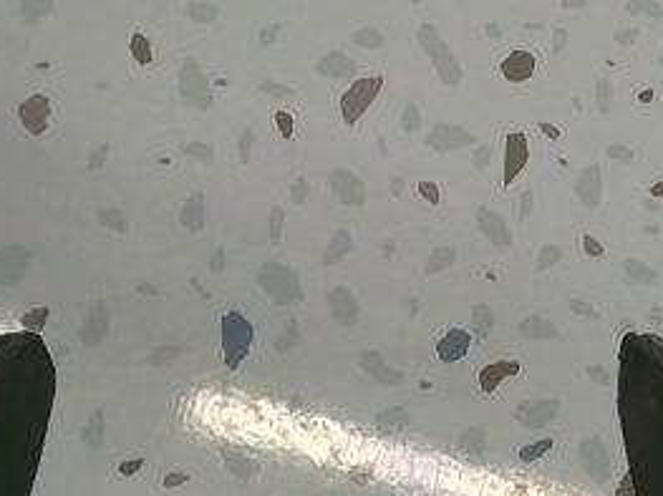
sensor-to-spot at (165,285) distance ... 378 mm
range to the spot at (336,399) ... 383 mm
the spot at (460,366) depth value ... 400 mm
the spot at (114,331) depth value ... 369 mm
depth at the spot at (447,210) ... 416 mm
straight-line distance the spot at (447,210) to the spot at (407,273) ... 34 mm
